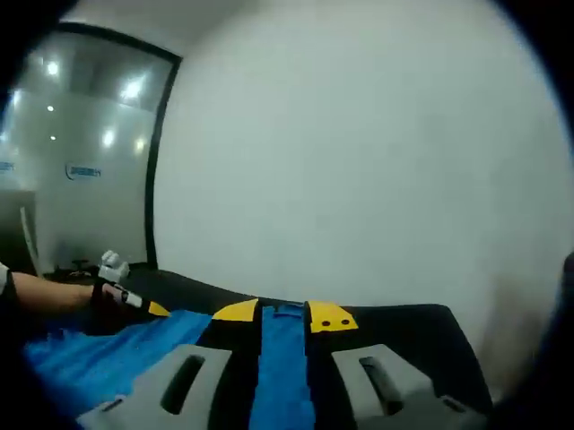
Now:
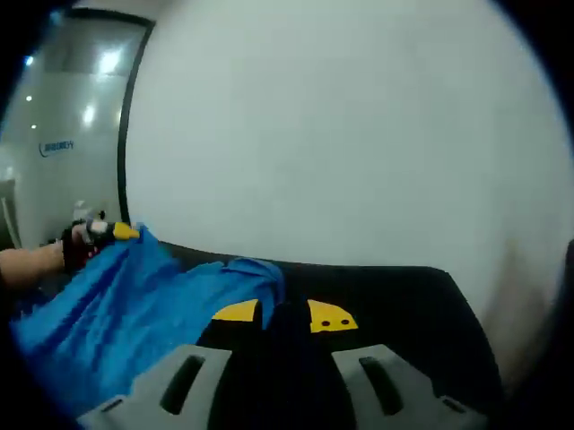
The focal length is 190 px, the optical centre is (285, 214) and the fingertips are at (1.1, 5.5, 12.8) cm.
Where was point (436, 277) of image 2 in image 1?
[435, 309]
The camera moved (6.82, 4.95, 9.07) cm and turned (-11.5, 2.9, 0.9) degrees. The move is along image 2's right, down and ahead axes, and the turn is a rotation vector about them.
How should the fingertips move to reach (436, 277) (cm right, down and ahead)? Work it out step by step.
In image 1: (435, 309)
Lens distortion: too large to triangulate
Depth: about 22.0 cm
Right of the camera: about 24.1 cm
Down from the camera: about 10.1 cm
Offset = (right, down, depth) - fingertips = (24.1, 10.1, 22.0) - (1.1, 5.5, 12.8) = (23.0, 4.6, 9.2) cm
Between the fingers? no
